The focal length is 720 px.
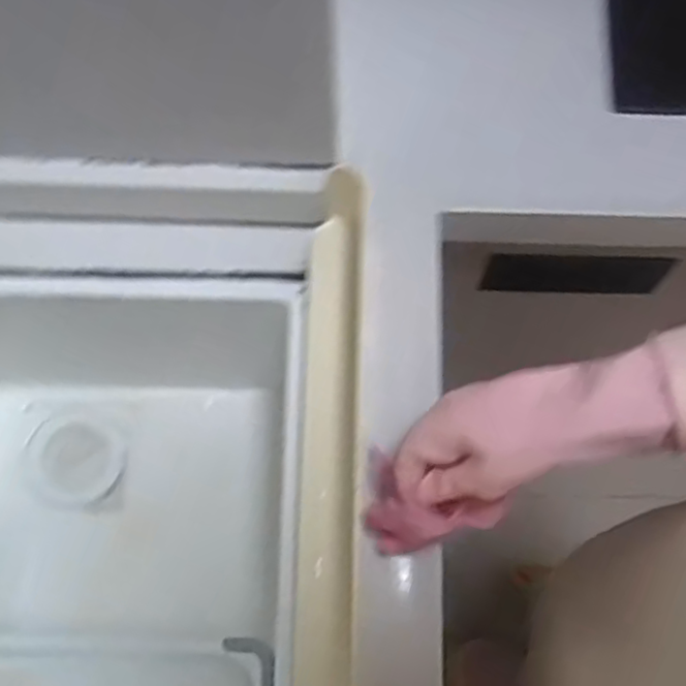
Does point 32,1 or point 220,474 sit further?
point 220,474

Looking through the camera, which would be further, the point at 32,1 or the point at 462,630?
the point at 462,630

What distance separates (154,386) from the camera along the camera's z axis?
2.623ft

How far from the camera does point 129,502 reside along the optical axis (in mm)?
781

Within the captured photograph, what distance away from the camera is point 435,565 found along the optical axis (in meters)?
0.55

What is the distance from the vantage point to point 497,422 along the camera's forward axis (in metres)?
0.44

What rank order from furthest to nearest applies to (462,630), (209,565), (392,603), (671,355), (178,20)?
(462,630) → (209,565) → (178,20) → (392,603) → (671,355)

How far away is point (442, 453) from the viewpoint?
1.507 feet

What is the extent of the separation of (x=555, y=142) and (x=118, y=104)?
426 mm

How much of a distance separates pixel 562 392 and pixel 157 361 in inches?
18.50

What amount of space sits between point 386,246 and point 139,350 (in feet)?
0.91

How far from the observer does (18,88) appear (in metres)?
0.73

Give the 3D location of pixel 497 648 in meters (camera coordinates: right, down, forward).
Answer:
(0.262, 0.519, 1.131)

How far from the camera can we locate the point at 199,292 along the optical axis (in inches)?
24.63

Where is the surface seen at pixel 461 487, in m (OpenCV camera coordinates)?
(0.078, 0.097, 0.458)

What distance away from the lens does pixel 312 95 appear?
2.336 feet

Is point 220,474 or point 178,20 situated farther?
point 220,474

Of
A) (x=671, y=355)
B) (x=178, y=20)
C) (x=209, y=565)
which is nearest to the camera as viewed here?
(x=671, y=355)

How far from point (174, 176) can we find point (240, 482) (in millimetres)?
350

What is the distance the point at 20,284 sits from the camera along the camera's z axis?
62.5 centimetres

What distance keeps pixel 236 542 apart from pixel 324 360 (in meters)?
0.30

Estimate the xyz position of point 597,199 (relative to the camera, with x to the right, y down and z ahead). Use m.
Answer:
(0.260, -0.137, 0.759)

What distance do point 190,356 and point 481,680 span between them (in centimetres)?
69.7
